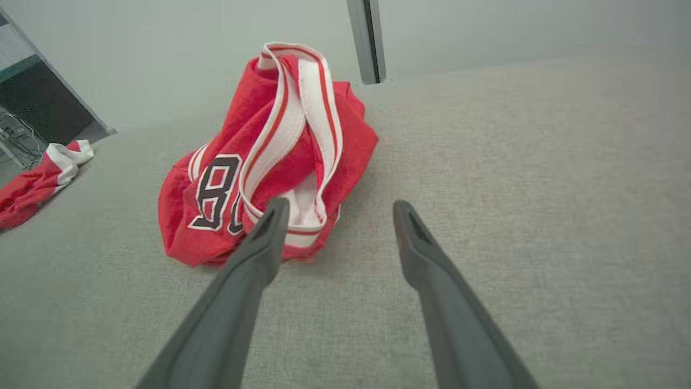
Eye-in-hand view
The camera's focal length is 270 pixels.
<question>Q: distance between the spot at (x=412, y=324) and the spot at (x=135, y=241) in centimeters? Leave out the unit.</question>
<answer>27.2</answer>
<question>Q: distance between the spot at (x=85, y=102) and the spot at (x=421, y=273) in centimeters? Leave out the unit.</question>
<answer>129.9</answer>
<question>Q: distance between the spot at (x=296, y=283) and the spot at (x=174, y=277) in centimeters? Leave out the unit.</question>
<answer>11.2</answer>
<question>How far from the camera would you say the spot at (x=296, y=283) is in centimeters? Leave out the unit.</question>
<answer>18.9</answer>
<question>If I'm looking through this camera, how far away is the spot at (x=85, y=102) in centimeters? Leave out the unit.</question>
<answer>90.1</answer>
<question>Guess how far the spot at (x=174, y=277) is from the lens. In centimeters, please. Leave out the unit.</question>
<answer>21.8</answer>
